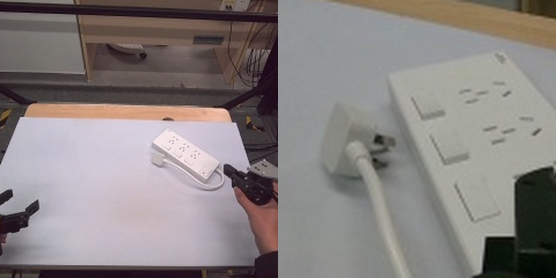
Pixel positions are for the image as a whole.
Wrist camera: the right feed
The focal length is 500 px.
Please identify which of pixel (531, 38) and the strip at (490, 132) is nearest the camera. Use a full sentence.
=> Between pixel (531, 38) and the strip at (490, 132), the one closer to the camera is the strip at (490, 132).
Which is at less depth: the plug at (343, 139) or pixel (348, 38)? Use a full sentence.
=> Between the plug at (343, 139) and pixel (348, 38), the one that comes first in depth is the plug at (343, 139).
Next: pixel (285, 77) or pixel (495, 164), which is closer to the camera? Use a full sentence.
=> Of pixel (285, 77) and pixel (495, 164), nearest the camera position is pixel (495, 164).
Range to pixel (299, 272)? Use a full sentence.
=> From the lens, pixel (299, 272) is about 253 mm away.
